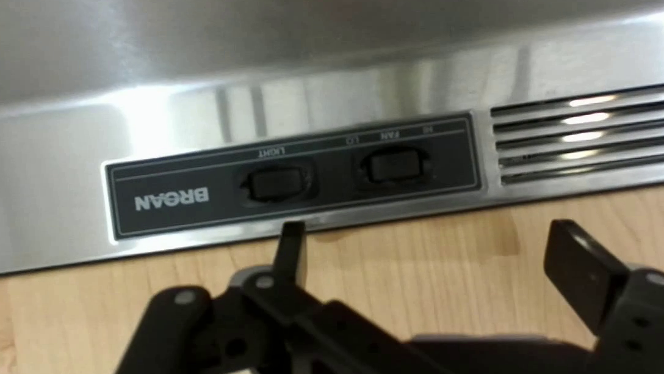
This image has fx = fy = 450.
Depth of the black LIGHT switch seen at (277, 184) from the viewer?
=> ~17.2 centimetres
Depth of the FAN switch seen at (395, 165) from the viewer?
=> ~16.9 centimetres
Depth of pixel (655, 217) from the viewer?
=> ~16.8 centimetres
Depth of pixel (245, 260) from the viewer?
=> ~17.8 centimetres
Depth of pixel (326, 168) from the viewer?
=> ~17.4 centimetres
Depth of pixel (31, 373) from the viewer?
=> ~18.2 centimetres
